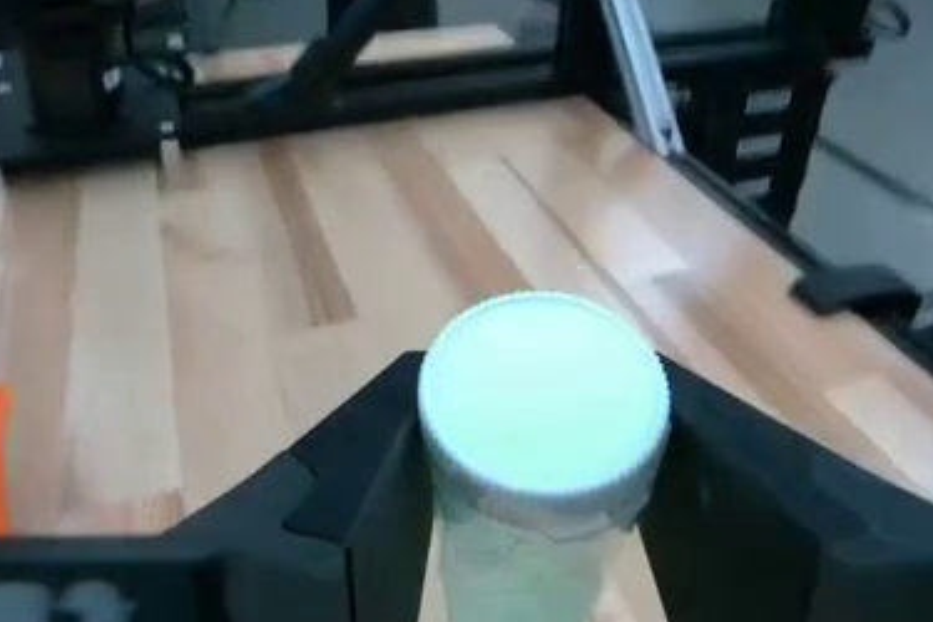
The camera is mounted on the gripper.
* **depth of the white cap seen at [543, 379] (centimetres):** 9
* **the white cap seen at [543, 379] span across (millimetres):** 26
